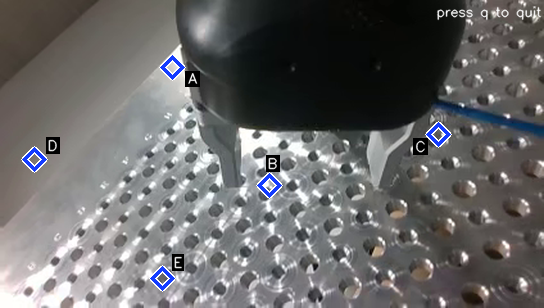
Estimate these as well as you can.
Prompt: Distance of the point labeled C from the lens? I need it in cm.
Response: Its depth is about 18.2 centimetres.

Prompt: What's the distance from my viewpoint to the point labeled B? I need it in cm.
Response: Roughly 19.9 centimetres from the viewpoint.

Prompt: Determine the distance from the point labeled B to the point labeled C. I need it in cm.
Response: approx 8.4 centimetres

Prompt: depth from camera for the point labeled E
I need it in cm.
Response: About 18.9 centimetres.

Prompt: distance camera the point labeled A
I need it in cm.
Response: The depth is 29.1 centimetres.

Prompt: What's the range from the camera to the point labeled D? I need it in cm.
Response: 152.3 centimetres.

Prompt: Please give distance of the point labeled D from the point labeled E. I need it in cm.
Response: They're about 160.5 centimetres apart.

